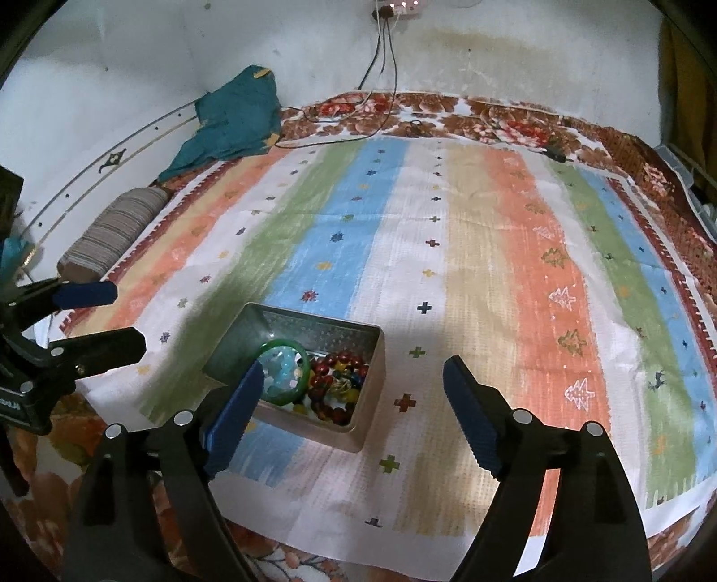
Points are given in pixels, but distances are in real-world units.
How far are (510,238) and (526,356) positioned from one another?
7.60 inches

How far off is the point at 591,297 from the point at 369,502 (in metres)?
0.364

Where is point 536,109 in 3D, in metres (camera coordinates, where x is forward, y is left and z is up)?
(0.676, -0.649, 0.666)

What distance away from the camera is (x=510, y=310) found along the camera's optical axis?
28.7 centimetres

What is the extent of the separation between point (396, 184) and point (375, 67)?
687 millimetres

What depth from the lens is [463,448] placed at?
19.3cm

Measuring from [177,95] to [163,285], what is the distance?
109.6 centimetres

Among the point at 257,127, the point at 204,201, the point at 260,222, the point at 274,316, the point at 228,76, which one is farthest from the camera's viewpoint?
the point at 228,76

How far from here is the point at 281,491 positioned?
0.175 meters

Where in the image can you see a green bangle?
[305,356]

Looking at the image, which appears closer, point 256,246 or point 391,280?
point 391,280

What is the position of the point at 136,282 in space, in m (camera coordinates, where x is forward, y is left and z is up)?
(0.413, 0.434, 0.021)

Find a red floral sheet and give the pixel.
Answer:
[493, 121]

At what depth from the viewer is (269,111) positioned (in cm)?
85.7

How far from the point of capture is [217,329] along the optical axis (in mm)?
315

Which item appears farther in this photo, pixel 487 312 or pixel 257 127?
pixel 257 127

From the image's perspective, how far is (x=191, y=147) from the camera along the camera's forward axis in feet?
2.513

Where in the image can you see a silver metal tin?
[372, 381]

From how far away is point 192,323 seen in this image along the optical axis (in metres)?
0.325

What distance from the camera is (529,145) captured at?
0.608 meters
